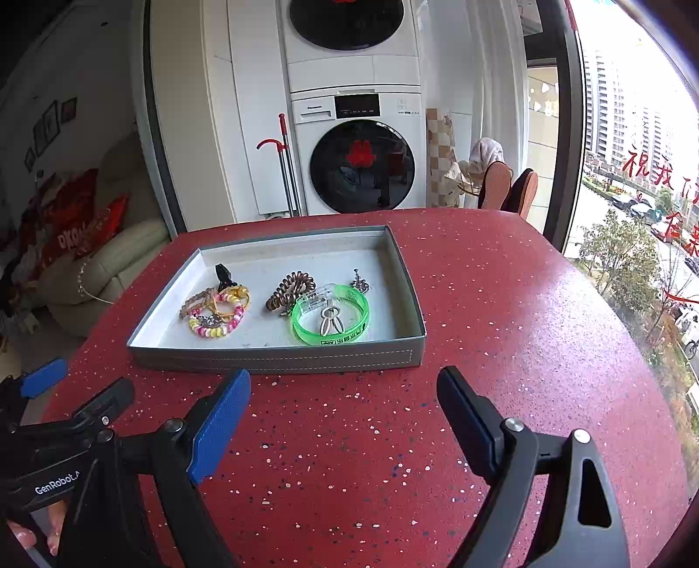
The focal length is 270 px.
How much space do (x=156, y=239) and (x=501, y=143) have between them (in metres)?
1.609

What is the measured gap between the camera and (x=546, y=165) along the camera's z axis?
1027 mm

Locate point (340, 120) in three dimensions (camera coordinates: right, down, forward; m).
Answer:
(-0.008, -0.805, 1.029)

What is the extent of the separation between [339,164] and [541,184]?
1171mm

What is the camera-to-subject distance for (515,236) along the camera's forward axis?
38.7 cm

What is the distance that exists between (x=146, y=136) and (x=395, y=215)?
113.7 cm

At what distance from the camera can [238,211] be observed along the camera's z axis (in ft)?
3.568

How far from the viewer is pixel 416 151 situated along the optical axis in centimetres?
110.8

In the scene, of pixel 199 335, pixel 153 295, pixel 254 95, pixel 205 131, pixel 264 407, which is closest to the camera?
pixel 264 407

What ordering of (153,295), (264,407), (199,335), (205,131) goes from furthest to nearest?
(205,131), (153,295), (199,335), (264,407)

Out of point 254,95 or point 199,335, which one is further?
point 254,95

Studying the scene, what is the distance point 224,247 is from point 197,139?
815mm

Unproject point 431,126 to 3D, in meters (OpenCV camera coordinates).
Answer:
(0.440, -0.842, 1.074)

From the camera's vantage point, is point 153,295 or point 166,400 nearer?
point 166,400

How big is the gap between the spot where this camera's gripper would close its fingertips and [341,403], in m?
0.082

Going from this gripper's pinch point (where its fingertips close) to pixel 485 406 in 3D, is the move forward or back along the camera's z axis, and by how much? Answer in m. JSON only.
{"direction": "back", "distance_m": 0.051}

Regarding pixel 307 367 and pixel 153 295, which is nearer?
pixel 307 367

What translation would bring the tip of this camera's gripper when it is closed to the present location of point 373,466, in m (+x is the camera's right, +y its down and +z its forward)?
(0.020, 0.077, 0.026)

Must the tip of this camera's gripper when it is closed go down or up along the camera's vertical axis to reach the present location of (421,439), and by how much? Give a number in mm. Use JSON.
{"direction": "down", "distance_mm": 64}

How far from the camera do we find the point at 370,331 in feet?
0.823

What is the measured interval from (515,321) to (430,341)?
104 mm

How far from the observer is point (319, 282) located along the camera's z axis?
323 mm

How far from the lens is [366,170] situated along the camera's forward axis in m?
1.171

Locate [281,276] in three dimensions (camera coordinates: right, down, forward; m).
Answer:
(-0.079, -0.028, 0.343)

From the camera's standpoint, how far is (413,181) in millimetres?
1200

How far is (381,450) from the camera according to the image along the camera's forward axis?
164 mm

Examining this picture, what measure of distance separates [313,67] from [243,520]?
139.2cm
